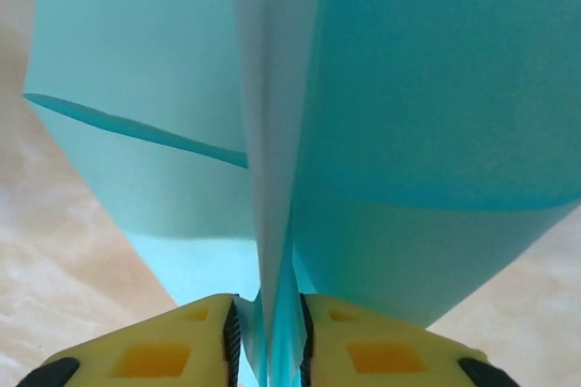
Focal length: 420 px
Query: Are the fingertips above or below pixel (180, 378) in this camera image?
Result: above
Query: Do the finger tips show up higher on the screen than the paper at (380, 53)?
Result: no
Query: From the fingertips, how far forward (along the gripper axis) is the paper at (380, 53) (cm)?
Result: ~1.8 centimetres
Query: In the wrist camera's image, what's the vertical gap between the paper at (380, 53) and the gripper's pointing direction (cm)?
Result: up by 5.4 centimetres
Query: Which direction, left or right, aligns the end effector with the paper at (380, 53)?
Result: right
